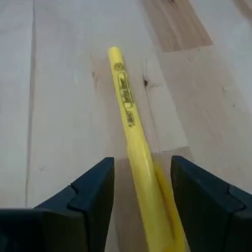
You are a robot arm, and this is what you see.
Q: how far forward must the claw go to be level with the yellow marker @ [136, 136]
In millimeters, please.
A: 17 mm.
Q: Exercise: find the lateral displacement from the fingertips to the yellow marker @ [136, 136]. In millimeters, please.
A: 3 mm to the left.
